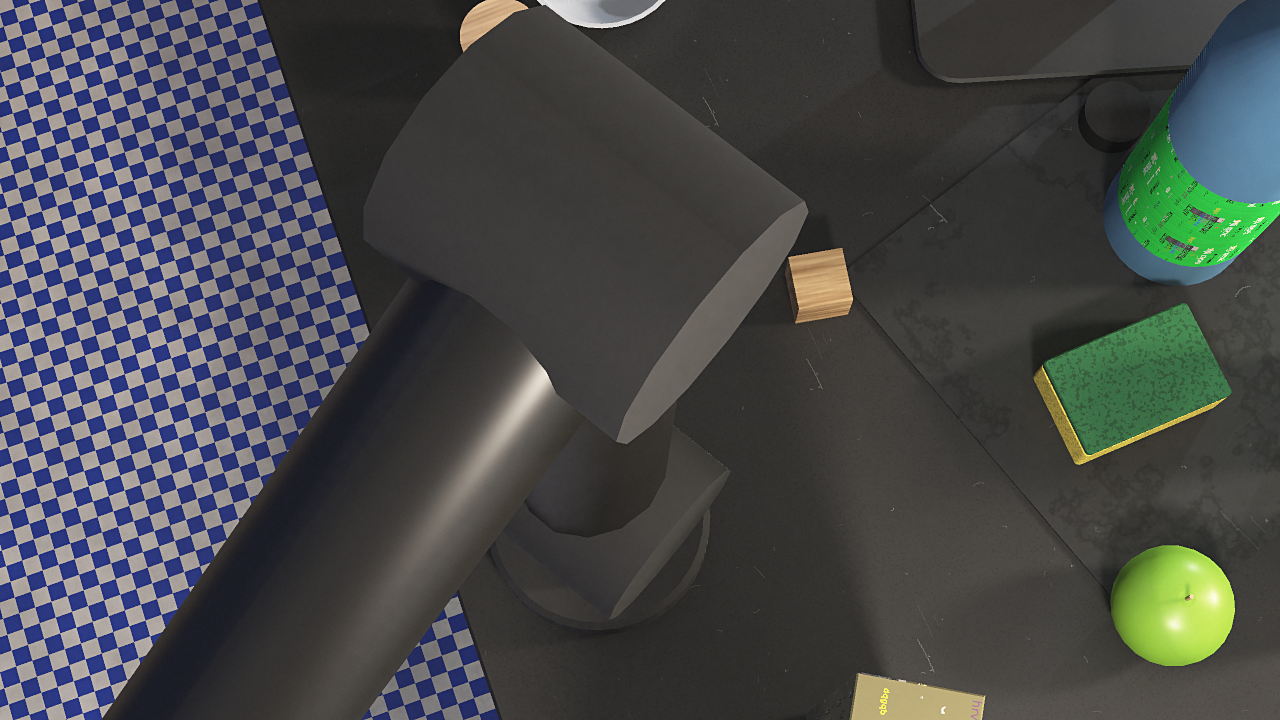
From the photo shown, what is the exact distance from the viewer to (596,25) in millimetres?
1176

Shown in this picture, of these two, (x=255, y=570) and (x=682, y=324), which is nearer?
(x=682, y=324)

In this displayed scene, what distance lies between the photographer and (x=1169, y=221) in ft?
3.504

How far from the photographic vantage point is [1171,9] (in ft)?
3.899

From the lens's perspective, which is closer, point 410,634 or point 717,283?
point 717,283

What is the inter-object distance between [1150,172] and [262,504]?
1.998 ft

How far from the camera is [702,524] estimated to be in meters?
1.089

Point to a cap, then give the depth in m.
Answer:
[1113, 117], 1.161 m

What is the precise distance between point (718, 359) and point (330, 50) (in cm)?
32.0

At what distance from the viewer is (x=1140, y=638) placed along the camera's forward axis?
105.6cm

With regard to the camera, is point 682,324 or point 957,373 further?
point 957,373

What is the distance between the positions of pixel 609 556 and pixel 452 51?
0.415 meters

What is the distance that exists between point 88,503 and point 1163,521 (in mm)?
1166

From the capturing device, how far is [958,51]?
118.3 centimetres

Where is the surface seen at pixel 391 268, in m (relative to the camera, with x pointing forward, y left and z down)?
(1.166, 0.154, -0.057)

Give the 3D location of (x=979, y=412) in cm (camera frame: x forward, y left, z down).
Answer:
(113.6, -20.5, 3.2)

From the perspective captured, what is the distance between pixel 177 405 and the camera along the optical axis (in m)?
1.920

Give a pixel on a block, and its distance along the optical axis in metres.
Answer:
(818, 285), 1.125 metres

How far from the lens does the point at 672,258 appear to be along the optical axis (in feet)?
1.853
